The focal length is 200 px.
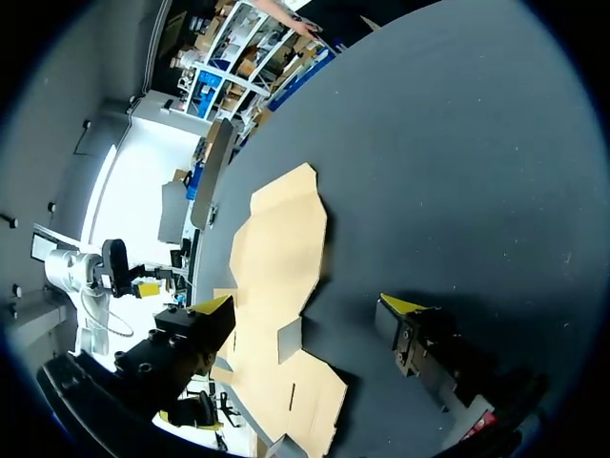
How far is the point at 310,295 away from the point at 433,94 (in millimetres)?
228

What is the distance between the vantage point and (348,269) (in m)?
0.168

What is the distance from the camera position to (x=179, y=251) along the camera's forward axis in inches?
52.52

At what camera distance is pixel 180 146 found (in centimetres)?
291.7

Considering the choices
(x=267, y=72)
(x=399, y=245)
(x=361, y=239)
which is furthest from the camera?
(x=267, y=72)

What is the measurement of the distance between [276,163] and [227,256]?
0.250 meters

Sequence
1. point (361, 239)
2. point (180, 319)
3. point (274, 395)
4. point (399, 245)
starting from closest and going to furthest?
point (180, 319) → point (399, 245) → point (361, 239) → point (274, 395)

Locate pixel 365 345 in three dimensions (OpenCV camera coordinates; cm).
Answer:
(4.6, 9.1, 13.3)

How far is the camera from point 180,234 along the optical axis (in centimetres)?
268.4

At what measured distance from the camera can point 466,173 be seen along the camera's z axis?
3.96 inches

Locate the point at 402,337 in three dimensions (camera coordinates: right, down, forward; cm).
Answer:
(4.3, 4.8, 7.3)

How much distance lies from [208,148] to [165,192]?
1214 mm

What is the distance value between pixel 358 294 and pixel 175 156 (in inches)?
152.83

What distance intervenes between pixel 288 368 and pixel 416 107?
30.5 cm

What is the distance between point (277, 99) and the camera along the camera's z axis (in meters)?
2.166

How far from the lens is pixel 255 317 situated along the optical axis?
276 millimetres

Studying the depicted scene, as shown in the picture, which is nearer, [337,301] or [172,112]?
[337,301]

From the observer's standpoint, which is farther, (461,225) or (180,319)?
(461,225)

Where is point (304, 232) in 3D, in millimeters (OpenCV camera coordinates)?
(-3, 3, 226)

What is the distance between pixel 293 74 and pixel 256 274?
96.05 inches

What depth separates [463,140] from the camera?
10.3cm

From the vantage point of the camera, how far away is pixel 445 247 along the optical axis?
0.350 feet

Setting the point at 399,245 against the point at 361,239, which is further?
the point at 361,239
